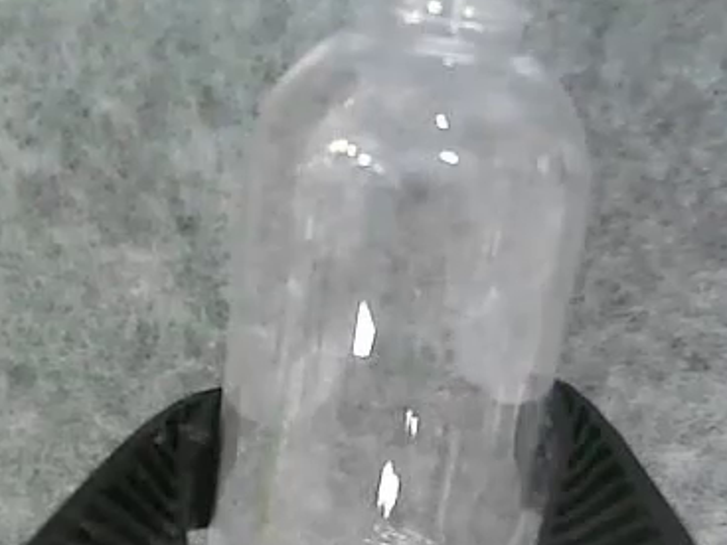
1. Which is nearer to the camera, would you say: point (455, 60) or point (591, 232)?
point (455, 60)
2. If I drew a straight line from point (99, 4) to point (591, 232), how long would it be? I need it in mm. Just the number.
92
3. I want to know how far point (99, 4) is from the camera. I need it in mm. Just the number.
145
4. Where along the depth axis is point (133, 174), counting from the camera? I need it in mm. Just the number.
152
